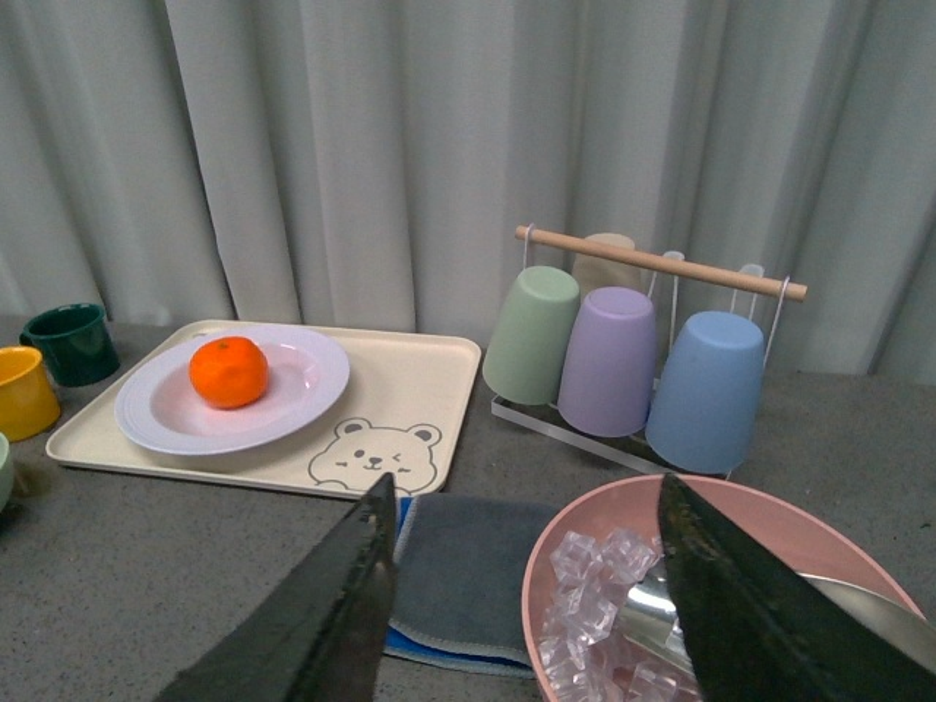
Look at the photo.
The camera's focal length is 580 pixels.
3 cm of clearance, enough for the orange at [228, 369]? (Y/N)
N
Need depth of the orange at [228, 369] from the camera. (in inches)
about 22.6 in
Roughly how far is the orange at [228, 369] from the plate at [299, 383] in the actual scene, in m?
about 0.087 m
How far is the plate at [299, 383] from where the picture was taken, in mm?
about 642 mm
